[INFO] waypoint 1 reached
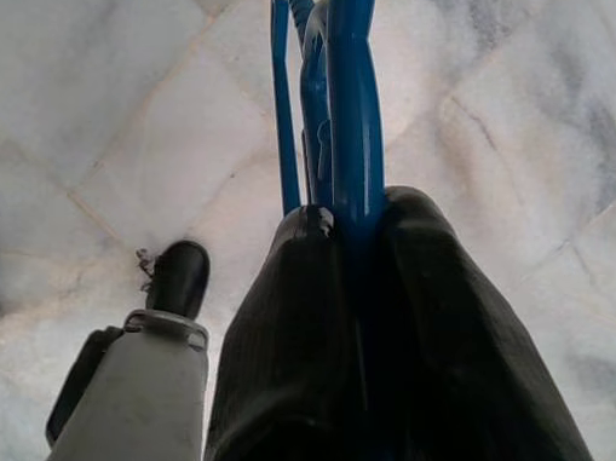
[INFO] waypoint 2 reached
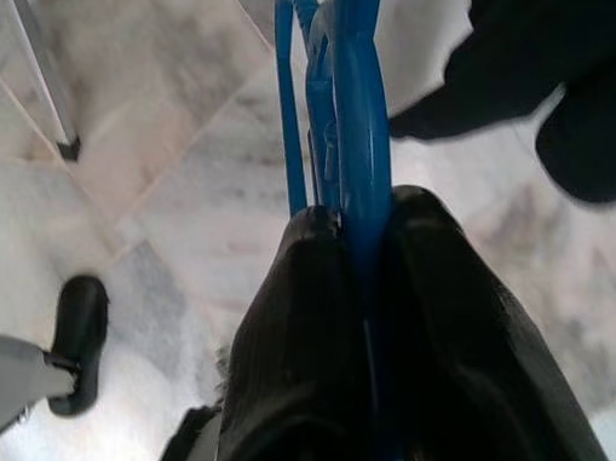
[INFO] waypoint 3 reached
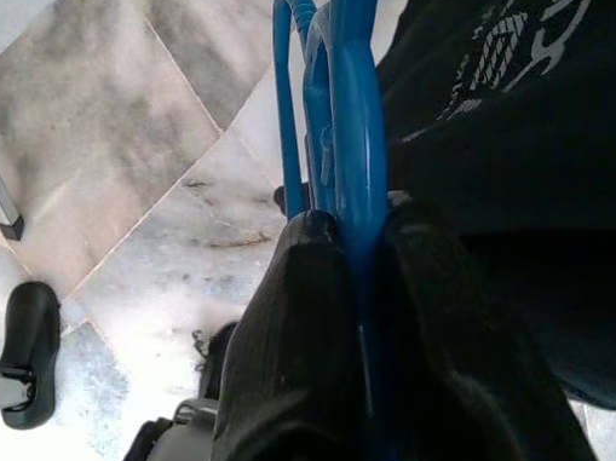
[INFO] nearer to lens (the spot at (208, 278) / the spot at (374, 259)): The spot at (374, 259).
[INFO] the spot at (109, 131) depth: 672 millimetres.
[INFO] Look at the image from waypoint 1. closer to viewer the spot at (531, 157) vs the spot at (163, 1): The spot at (163, 1).
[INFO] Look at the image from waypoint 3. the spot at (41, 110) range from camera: 666 millimetres.
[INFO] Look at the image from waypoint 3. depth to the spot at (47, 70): 667 millimetres.
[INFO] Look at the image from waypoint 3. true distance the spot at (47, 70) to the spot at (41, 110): 58 millimetres.
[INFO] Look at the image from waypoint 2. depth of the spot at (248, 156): 676 millimetres.
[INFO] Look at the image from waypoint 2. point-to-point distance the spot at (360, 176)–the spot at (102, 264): 667 millimetres.
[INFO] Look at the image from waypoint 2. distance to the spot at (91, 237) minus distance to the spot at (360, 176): 594 millimetres.
